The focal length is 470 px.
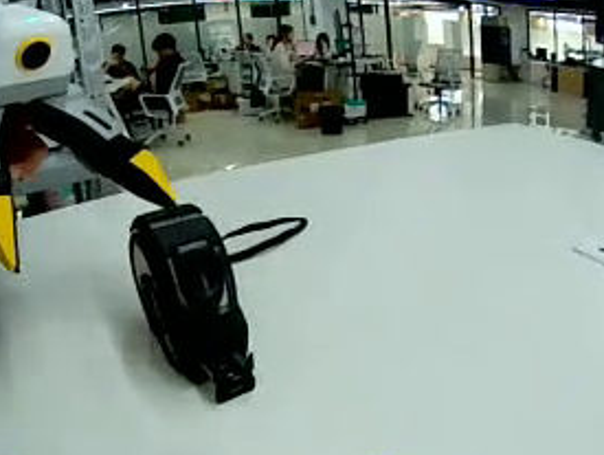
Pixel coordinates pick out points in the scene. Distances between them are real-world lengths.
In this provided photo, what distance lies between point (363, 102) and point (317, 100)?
1.526ft

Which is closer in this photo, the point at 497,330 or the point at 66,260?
the point at 497,330

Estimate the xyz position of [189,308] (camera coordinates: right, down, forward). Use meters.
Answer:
(-0.057, 0.042, 0.230)

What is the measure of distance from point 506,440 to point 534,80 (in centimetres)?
681.6

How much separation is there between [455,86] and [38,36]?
5.83 meters

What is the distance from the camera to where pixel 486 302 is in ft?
1.04

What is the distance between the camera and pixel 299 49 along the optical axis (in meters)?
5.08

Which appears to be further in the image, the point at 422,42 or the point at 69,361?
the point at 422,42

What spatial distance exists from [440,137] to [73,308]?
731 millimetres

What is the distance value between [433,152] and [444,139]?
0.378 feet

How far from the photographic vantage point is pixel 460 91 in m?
5.50

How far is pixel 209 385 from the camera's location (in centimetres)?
24.1

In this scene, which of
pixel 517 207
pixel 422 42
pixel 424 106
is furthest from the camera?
pixel 422 42

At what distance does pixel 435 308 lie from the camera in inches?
12.20

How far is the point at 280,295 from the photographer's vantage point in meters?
0.33

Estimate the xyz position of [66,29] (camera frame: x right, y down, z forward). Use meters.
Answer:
(-0.150, -0.137, 0.263)

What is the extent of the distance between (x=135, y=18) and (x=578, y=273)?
5.89 metres

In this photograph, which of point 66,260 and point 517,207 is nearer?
point 66,260

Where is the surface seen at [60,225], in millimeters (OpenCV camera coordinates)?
(-277, -5, 484)

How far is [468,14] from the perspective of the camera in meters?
5.83

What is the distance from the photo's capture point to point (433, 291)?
33.2 centimetres

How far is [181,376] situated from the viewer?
247mm

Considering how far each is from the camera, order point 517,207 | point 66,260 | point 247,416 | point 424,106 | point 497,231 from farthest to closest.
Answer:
point 424,106
point 517,207
point 497,231
point 66,260
point 247,416
